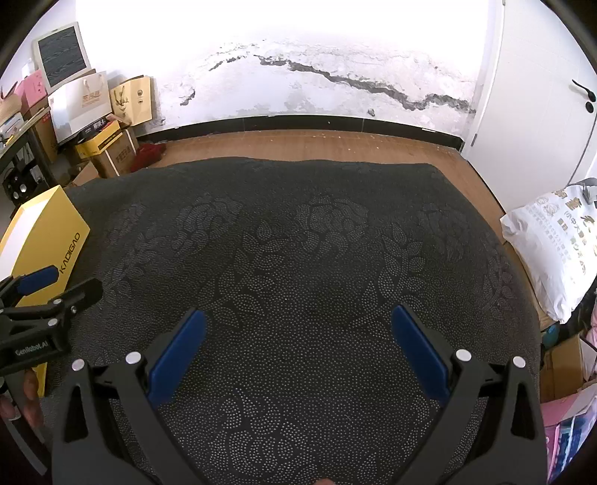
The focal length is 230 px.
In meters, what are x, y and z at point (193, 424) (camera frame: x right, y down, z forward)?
(-0.091, 0.154, 0.134)

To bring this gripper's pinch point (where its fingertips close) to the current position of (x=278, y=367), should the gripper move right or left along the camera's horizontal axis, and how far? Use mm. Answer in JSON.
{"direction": "left", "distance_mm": 19}

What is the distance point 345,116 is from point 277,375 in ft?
4.908

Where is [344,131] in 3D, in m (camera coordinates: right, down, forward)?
(0.298, -0.752, 1.372)

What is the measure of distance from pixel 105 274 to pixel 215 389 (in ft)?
0.714

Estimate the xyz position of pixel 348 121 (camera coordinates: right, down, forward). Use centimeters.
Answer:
(32.2, -80.4, 132.1)

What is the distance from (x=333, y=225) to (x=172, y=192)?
0.253 metres

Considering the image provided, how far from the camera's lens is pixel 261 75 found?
108.8 centimetres

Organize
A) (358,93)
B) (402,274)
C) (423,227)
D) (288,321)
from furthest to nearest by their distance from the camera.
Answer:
(358,93)
(423,227)
(402,274)
(288,321)

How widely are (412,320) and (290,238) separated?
182 mm

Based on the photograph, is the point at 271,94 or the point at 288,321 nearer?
the point at 288,321

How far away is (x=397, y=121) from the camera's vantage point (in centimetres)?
128.6

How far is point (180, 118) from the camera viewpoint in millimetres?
1271

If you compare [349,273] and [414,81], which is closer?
[349,273]

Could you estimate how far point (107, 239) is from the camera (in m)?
0.259

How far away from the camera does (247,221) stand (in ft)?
0.898

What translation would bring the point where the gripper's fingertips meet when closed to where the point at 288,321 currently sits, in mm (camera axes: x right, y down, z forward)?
(-11, 33, 69)

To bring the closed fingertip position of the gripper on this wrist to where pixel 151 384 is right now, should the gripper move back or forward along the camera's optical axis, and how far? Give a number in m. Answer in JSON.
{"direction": "back", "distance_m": 0.075}

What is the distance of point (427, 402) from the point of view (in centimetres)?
14.2

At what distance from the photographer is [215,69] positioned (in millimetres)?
1029

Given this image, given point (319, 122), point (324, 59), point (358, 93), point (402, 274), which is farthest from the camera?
point (319, 122)

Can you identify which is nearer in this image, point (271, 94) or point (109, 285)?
point (109, 285)

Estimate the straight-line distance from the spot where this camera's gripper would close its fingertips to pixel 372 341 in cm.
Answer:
9.9

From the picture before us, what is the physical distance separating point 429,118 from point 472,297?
1.555 meters

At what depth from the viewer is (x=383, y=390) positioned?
0.510 ft

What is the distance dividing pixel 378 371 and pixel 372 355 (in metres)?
0.015

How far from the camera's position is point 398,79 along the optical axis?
104.9 cm
